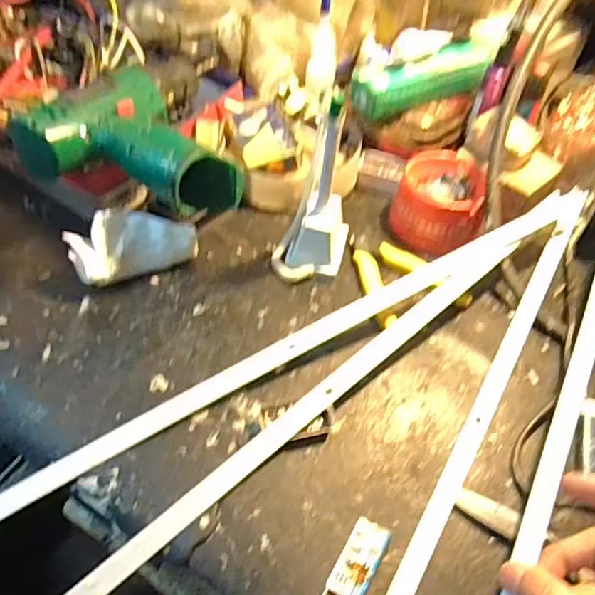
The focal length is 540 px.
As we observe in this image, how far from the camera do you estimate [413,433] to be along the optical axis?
0.36 metres

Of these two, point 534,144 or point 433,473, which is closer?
point 433,473

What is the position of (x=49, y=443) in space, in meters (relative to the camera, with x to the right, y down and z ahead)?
(-0.163, 0.101, 0.353)

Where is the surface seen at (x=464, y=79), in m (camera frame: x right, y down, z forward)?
(0.162, -0.196, 0.555)

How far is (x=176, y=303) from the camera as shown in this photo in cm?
43.3

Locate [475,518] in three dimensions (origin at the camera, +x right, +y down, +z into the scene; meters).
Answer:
(0.115, 0.144, 0.317)

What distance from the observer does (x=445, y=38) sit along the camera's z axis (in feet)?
1.82

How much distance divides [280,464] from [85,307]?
0.652ft

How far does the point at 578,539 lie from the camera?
0.872 ft

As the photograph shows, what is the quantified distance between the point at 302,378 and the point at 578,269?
281 millimetres

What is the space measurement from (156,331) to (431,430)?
0.22 m

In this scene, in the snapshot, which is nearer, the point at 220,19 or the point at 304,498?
the point at 304,498

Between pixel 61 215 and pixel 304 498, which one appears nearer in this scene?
pixel 304 498

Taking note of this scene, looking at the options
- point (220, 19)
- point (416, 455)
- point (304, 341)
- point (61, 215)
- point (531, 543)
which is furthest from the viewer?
point (220, 19)

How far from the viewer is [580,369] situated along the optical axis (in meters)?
0.35

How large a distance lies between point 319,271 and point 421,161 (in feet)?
0.47

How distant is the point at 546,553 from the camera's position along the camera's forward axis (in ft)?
0.88

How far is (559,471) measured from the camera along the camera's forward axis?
0.30m

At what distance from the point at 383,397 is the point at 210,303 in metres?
0.16

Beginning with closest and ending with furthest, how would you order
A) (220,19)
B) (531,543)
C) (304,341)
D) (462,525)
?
1. (531,543)
2. (462,525)
3. (304,341)
4. (220,19)

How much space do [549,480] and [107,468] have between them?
27.6 cm

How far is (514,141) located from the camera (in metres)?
0.52

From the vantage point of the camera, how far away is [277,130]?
1.726 feet
